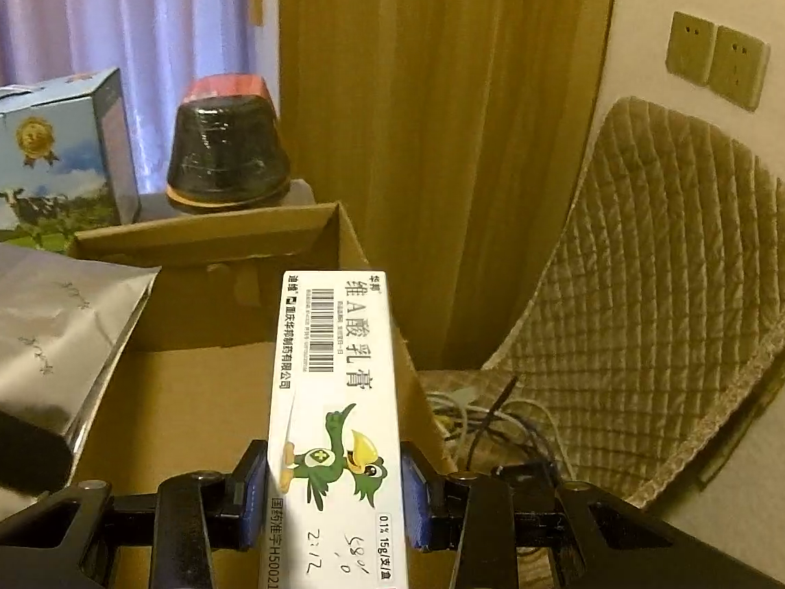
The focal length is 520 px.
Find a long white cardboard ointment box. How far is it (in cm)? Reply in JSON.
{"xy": [335, 535], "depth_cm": 12.1}
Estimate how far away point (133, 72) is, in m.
1.242
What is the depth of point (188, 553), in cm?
6.8
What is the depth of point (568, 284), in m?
0.736
